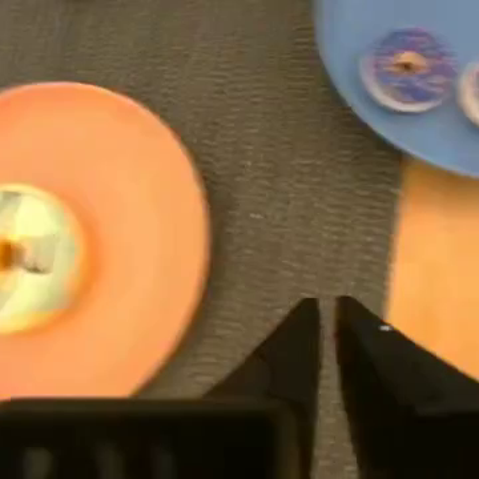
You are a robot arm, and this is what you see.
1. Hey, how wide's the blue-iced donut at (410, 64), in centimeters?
4.6 cm
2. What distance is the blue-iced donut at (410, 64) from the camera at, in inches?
8.7 in
